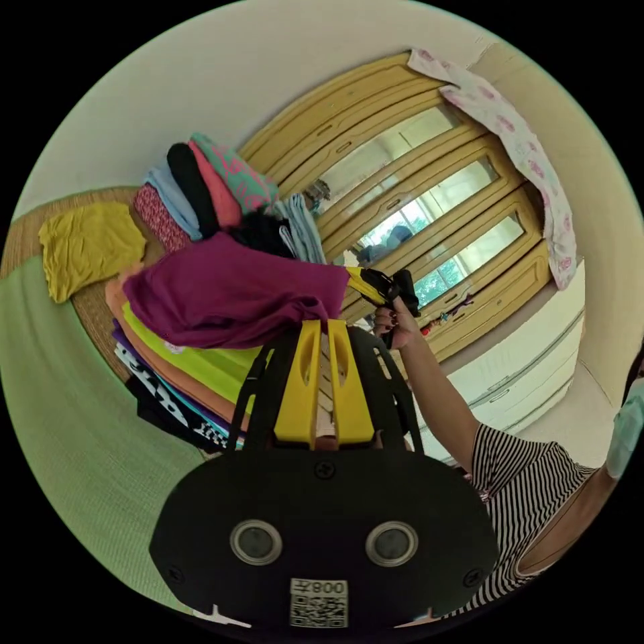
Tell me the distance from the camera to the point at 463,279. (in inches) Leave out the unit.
38.6
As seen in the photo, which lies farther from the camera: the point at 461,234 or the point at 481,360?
point at 481,360
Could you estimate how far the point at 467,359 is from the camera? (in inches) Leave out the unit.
48.2
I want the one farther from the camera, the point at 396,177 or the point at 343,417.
point at 396,177
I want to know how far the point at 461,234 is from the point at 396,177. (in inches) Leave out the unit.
19.3
